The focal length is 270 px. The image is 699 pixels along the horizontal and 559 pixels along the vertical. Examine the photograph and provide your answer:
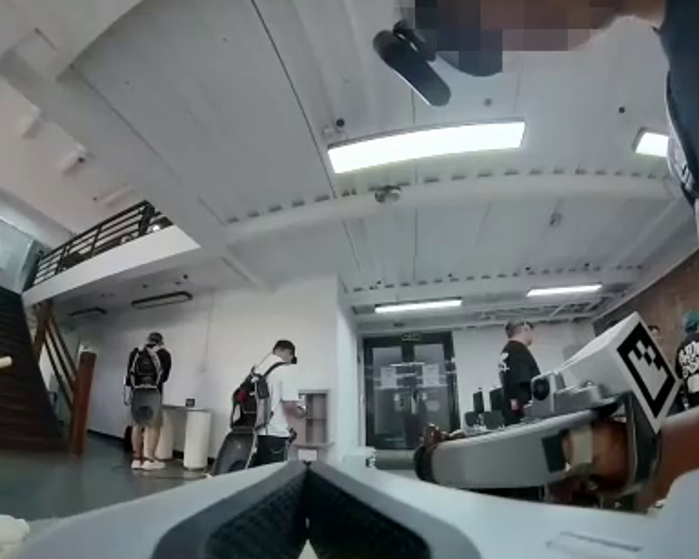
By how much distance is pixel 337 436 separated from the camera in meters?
2.933

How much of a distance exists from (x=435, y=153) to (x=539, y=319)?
467.4 cm

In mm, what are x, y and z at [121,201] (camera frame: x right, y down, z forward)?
(-6133, -2451, 6065)

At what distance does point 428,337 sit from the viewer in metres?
5.369

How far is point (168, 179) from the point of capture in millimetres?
2115

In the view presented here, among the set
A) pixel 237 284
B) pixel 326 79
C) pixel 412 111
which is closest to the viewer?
pixel 326 79

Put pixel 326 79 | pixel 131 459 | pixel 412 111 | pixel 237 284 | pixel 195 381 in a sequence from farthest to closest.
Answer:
pixel 237 284, pixel 195 381, pixel 131 459, pixel 412 111, pixel 326 79

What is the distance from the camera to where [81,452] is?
6.571 ft

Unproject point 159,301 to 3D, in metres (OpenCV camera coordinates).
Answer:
(-2.926, 0.250, 3.637)

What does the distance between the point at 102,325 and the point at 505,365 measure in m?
6.508

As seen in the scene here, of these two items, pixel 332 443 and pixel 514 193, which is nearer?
pixel 514 193

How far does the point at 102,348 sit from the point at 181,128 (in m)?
4.715

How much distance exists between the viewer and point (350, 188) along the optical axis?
2603 millimetres

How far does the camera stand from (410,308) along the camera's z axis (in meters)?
3.955

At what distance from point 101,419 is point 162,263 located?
3.467 m

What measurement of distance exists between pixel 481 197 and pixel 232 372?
359.3cm

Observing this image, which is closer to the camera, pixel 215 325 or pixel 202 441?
pixel 202 441

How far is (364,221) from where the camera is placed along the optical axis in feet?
9.897

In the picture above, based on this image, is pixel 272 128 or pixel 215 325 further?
pixel 215 325

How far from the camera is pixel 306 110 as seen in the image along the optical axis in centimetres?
187.6

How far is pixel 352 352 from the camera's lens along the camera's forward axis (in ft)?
14.328

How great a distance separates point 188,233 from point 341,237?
65.76 inches

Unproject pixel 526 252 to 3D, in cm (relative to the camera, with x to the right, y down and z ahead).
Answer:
(244.4, -43.8, 360.2)
